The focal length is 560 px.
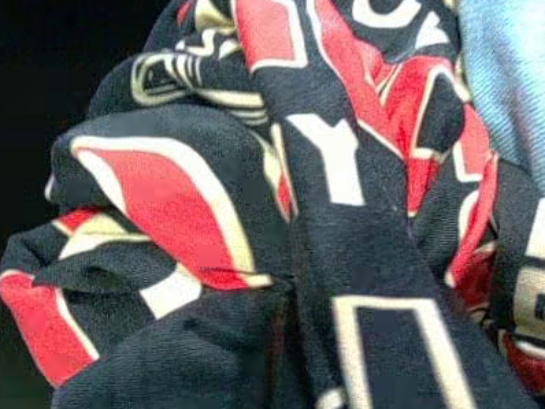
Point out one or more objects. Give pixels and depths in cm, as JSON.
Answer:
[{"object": "patterned garment", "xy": [336, 238], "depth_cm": 7.4}]

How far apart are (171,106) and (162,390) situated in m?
0.056

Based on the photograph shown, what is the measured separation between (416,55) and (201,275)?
66mm

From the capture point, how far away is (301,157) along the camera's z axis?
0.083 m

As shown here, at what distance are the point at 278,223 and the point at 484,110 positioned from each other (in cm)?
5.2

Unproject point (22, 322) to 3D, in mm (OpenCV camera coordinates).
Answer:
(-50, 24, 114)

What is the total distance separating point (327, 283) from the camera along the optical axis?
0.231 feet

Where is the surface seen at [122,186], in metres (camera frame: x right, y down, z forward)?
(-0.028, -0.003, 0.106)

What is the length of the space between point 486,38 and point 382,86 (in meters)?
0.026

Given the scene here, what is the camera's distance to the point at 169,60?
0.387ft

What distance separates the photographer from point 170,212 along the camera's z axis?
104 mm

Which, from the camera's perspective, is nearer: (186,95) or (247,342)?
(247,342)

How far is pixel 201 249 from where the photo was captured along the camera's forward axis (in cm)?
10.1

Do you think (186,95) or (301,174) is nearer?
(301,174)

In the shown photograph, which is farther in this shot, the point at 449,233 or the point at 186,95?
the point at 186,95

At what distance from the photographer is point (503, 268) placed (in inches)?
3.75

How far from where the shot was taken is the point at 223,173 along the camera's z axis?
102 mm

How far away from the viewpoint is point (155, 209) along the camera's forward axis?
105 mm
